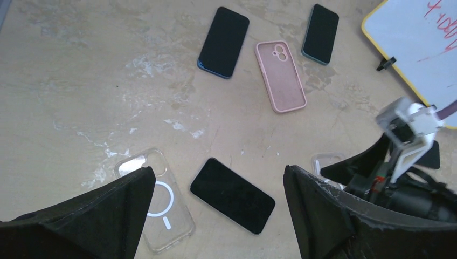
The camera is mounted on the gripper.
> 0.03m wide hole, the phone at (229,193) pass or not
No.
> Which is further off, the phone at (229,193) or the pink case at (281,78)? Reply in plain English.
Between the pink case at (281,78) and the phone at (229,193), the one that lies farther from the camera is the pink case.
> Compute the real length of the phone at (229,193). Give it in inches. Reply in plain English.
Taking its longest dimension, the phone at (229,193) measures about 5.6in.
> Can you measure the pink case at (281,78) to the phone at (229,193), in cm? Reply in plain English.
From the pink case at (281,78) to the phone at (229,193) it is 25.4cm.
